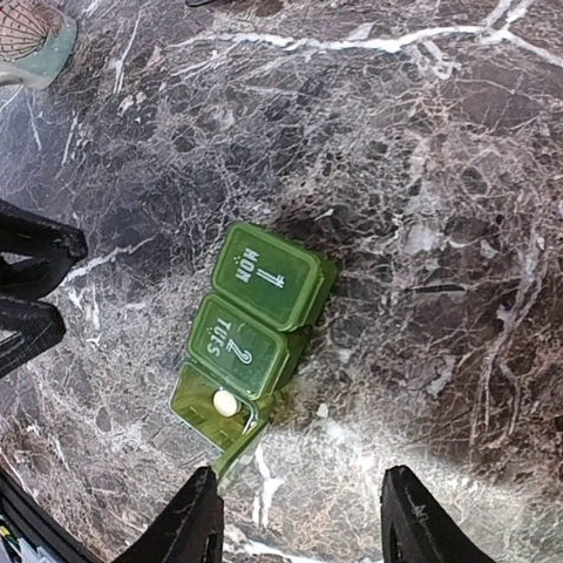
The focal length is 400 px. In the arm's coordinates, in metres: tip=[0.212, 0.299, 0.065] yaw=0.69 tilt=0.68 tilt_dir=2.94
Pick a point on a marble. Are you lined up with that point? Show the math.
Marble: pixel (480, 153)
Where the gripper would land if lowered vertically: (370, 427)
Gap right in the image ≈ 0.044 m
Gap up in the image ≈ 0.099 m
Image right, in the arm's axes = (cos(yaw), sin(yaw)) = (cos(0.69), sin(0.69)) = (0.771, 0.637)
Image up, in the arm's axes = (-sin(yaw), cos(yaw)) = (-0.637, 0.771)
Move = gap right × image right + gap up × image up = 0.044 × (0.771, 0.637) + 0.099 × (-0.637, 0.771) = (-0.029, 0.104) m
New position = tip + move = (0.212, 0.299) + (-0.029, 0.104) = (0.183, 0.403) m
Distance to move = √((-0.029)² + 0.104²) = 0.108 m
Lined up (within 0.02 m)? 0.108 ≥ 0.02, so no
